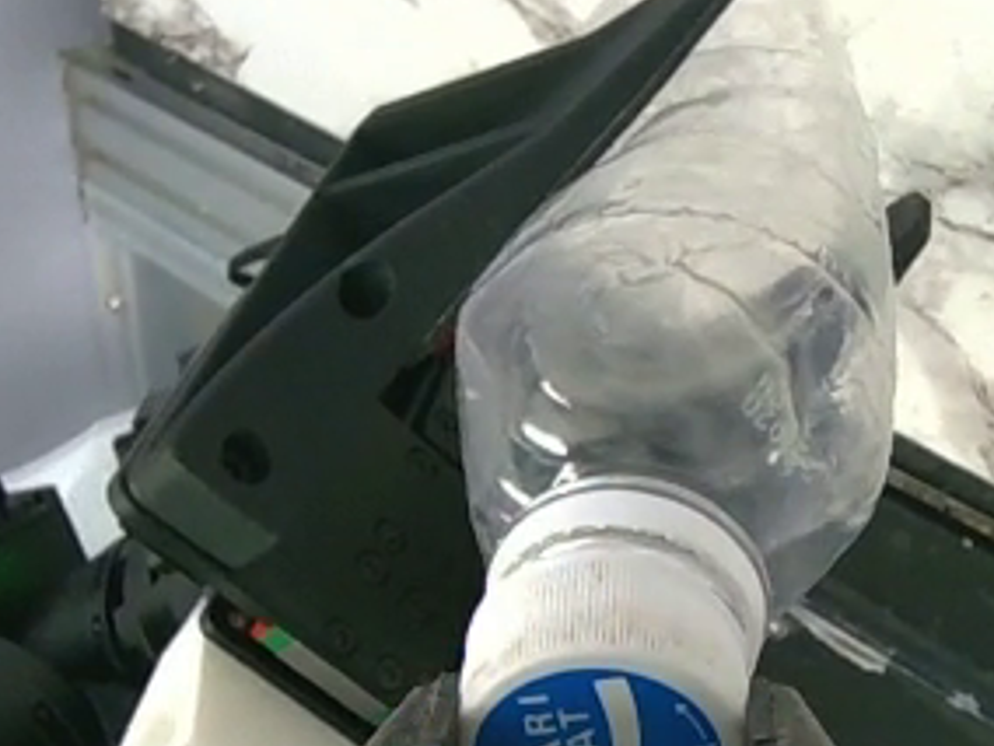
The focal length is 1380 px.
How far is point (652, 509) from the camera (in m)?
0.15
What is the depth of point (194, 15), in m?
0.62
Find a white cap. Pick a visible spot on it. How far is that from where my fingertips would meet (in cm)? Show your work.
Where the fingertips would meet: at (621, 715), depth ≈ 14.9 cm
White cap: at (614, 639), depth ≈ 12.9 cm
Forward = object depth - fingertip depth = 12.9 - 14.9 = -2.0 cm
Right of the fingertips ≈ 0.0 cm
Down from the fingertips ≈ -1.0 cm
Straight-line distance = sqrt(forward^2 + right^2 + down^2) = sqrt((-2.0)^2 + 0.0^2 + (-1.0)^2) = 2.2 cm
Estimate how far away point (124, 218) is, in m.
0.74
